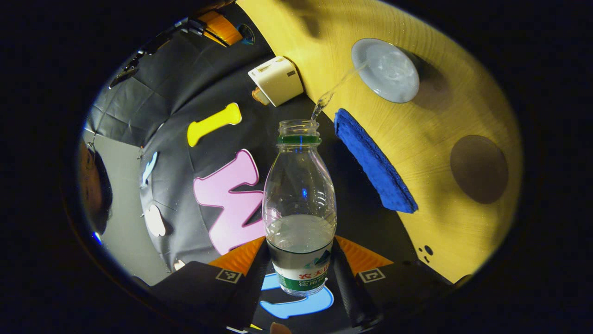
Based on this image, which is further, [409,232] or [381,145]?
[409,232]

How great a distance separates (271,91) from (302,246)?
1.846ft

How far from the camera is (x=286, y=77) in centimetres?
44.4

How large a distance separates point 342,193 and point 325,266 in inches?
13.36

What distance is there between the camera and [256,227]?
1.357 ft

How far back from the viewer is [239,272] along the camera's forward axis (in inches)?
2.57

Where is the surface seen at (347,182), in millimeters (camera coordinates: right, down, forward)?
(144, 42, 442)

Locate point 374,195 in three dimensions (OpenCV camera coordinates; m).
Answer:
(0.233, 0.089, 0.427)

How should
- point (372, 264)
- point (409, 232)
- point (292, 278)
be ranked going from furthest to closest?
point (409, 232)
point (292, 278)
point (372, 264)

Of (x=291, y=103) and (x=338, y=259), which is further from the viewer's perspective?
(x=291, y=103)

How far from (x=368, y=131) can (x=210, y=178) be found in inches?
21.26

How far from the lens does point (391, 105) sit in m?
0.187

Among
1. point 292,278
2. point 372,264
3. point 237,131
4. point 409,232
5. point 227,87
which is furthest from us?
point 227,87

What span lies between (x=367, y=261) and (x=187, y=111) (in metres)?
0.985

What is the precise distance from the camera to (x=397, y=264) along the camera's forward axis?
62 millimetres

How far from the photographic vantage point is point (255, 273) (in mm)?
75

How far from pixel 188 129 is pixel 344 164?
29.00 inches

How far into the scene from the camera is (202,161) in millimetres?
514

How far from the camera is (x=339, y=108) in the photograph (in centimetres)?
37.2

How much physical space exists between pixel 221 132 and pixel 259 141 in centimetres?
19.3

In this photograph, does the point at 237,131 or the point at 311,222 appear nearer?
the point at 311,222

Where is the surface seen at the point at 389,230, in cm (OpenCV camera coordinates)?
(28.8, 22.1, 38.4)

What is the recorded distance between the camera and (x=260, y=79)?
1.321 feet
